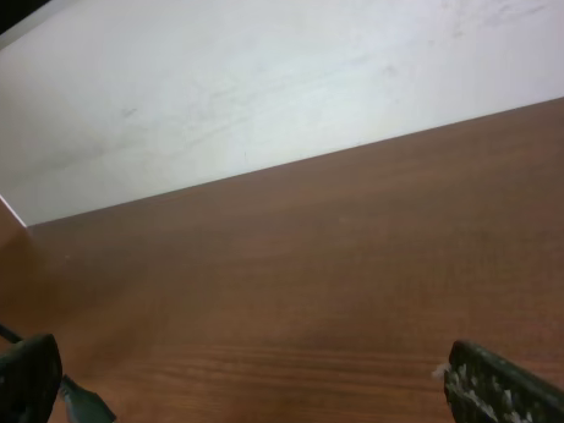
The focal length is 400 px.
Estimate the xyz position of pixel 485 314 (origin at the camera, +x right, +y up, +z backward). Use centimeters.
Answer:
(14.6, -7.5, -29.5)

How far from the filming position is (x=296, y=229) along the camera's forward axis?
49.3cm

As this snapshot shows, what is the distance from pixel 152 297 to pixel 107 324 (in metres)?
0.062

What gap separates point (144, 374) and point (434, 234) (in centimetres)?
30.9

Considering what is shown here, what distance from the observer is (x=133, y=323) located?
1.474 feet

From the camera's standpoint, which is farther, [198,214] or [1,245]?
[1,245]

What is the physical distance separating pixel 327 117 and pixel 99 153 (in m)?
0.474

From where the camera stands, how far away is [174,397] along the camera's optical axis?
0.334 metres

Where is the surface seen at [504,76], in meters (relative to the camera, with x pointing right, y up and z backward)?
(0.285, 0.174, -0.524)

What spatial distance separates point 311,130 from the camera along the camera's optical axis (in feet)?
2.088

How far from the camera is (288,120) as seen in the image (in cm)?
63.8

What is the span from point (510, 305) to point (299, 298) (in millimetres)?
174

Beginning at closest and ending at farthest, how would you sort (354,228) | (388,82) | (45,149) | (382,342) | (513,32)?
(382,342), (354,228), (513,32), (388,82), (45,149)

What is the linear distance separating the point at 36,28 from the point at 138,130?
244mm

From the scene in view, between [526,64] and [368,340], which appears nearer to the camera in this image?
[368,340]

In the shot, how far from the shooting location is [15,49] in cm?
70.2

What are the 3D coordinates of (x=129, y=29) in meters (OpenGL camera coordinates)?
(-0.247, 0.293, -0.622)

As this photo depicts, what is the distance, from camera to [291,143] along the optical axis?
0.659 metres

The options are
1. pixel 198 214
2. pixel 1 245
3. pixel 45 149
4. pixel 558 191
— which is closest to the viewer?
pixel 558 191

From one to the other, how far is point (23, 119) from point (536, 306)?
0.917 m

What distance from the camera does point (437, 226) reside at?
397mm

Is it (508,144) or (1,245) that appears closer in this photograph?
(508,144)

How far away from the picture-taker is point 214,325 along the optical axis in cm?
39.3
